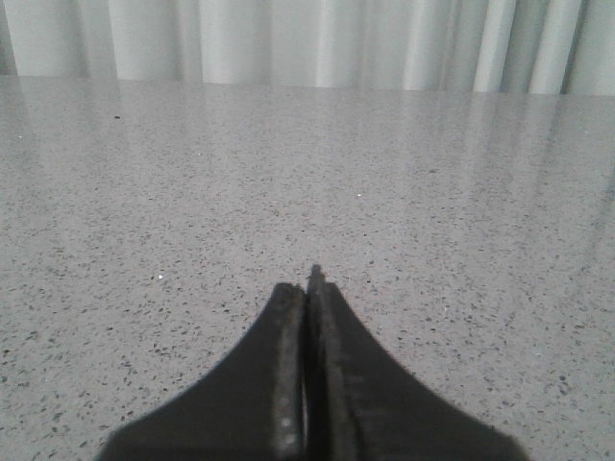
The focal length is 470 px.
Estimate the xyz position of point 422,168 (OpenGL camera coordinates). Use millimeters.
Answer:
(101, 36, -417)

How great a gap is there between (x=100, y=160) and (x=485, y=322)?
0.340 m

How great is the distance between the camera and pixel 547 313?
0.780 ft

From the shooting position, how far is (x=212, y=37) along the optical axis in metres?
0.693

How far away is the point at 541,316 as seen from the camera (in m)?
0.235

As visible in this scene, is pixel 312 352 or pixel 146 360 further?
pixel 146 360

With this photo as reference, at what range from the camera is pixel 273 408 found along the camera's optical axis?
6.5 centimetres

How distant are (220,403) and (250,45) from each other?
0.704 meters

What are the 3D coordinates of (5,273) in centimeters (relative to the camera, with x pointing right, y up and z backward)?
(-16.4, -3.5, -25.8)

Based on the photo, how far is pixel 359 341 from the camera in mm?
89

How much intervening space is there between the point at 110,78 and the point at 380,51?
417mm

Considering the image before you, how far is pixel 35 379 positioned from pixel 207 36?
60.0 centimetres

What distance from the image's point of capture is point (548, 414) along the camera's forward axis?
0.182 m

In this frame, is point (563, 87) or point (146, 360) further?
point (563, 87)

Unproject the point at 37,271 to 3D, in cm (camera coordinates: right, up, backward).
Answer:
(-14.8, -3.4, -26.0)

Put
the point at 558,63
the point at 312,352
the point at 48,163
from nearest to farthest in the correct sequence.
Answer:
1. the point at 312,352
2. the point at 48,163
3. the point at 558,63

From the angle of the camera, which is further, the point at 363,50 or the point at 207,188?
the point at 363,50

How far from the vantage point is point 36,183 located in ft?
1.207

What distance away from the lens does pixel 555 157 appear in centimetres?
44.8

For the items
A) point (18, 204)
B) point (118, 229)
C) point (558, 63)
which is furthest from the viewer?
point (558, 63)

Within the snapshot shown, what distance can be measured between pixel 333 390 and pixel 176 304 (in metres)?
0.176

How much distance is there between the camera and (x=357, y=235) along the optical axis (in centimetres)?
30.4

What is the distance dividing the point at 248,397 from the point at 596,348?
206mm
